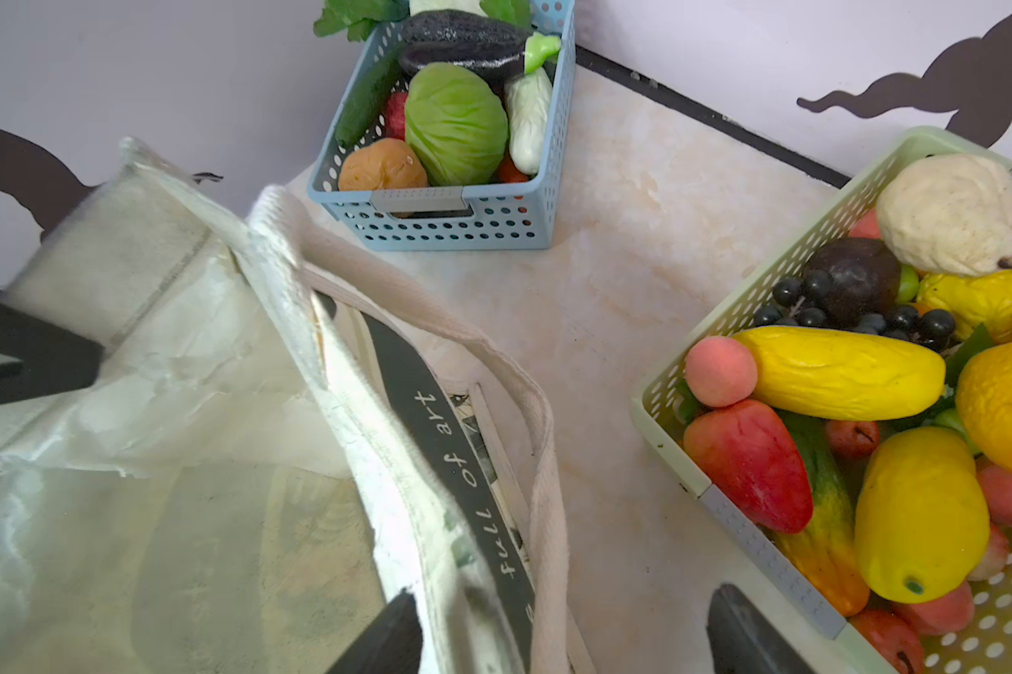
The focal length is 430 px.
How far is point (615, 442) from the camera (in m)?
0.329
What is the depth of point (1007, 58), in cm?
30.2
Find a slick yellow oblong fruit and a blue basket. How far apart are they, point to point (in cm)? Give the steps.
Slick yellow oblong fruit: at (831, 375), depth ≈ 24.1 cm
Blue basket: at (502, 217), depth ≈ 37.4 cm
Offset in the image plane ≈ 23.9 cm
Depth offset = 37.4 - 24.1 = 13.3 cm
Total distance = sqrt(offset in the image plane^2 + depth offset^2) = sqrt(23.9^2 + 13.3^2) = 27.4 cm
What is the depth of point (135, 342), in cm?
15.5
